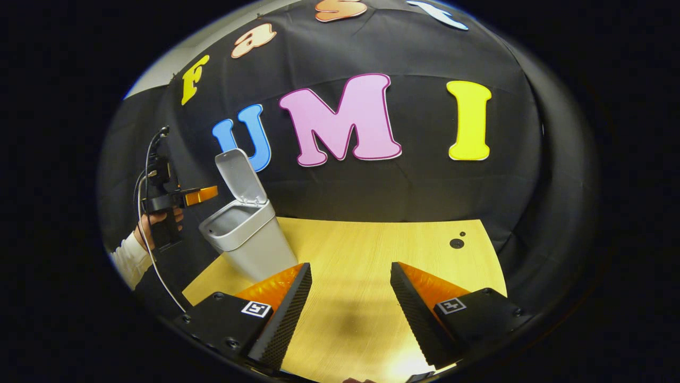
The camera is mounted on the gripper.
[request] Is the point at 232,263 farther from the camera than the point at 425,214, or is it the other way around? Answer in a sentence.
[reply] The point at 425,214 is further.
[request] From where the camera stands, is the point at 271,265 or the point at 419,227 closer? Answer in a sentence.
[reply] The point at 271,265 is closest.
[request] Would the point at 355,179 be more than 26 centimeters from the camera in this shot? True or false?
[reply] true
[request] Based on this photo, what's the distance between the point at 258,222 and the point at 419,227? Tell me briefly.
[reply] Close to 57.1 centimeters.
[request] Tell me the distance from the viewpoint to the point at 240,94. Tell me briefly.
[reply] Somewhere near 50.1 centimeters.
